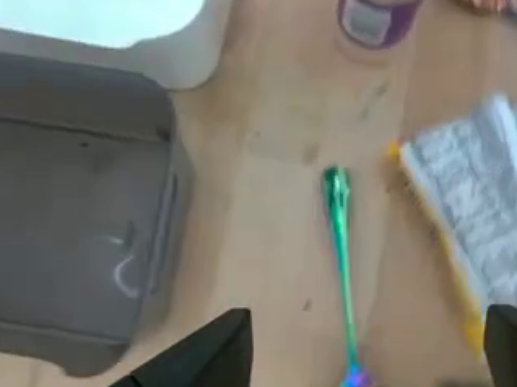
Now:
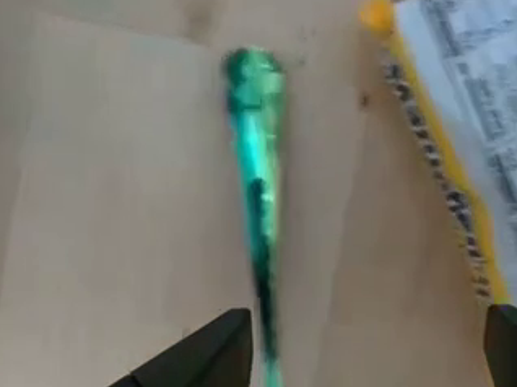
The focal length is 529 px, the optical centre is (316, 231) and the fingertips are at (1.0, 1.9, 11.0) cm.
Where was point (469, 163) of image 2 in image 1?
[434, 208]
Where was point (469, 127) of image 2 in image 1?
[433, 193]
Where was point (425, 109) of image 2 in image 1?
[415, 188]
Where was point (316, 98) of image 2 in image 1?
[365, 187]
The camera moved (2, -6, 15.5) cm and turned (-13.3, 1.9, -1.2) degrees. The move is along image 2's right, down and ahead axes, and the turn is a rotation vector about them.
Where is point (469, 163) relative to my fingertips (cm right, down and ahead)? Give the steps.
In image 1: (434, 208)
Lens distortion: small
Corrected for the turn = (434, 208) rotated by (13.3, -1.9, 1.2) degrees = (421, 84)
Disparity in y = 84 − 163 = -79 px
Pixels from centre = 84 − 231 = -147 px
Depth = (focal length × move down − pixels from centre × move ahead) / disparity = (529 × (-6) − (-147) × 15.5) / (-79) = (-3174 − (-2278.5)) / (-79) = -895.5 / (-79) = 11.3 cm
Right of the camera = (x − centre x) × depth / focal length = (469 − 316) × 11.3 / 529 = 3.3 cm
Down from the camera = (y − centre y) × depth / focal length = (163 − 231) × 11.3 / 529 = -1.5 cm
Offset = (right, down, depth) − fingertips = (3.3, -1.5, 11.3) − (1.0, 1.9, 11.0) = (2.3, -3.4, 0.3) cm
Between the fingers? no
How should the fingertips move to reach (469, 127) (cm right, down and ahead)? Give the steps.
In image 1: (433, 193)
Lens distortion: small
Corrected for the turn = (433, 193) rotated by (13.3, -1.9, 1.2) degrees = (422, 68)
Disparity in y = 68 − 127 = -59 px
Pixels from centre = 68 − 231 = -163 px
Depth = (focal length × move down − pixels from centre × move ahead) / disparity = (529 × (-6) − (-163) × 15.5) / (-59) = (-3174 − (-2526.5)) / (-59) = -647.5 / (-59) = 11.0 cm
Right of the camera = (x − centre x) × depth / focal length = (469 − 316) × 11.0 / 529 = 3.2 cm
Down from the camera = (y − centre y) × depth / focal length = (127 − 231) × 11.0 / 529 = -2.2 cm
Offset = (right, down, depth) − fingertips = (3.2, -2.2, 11.0) − (1.0, 1.9, 11.0) = (2.2, -4.1, 0.0) cm
Between the fingers? no
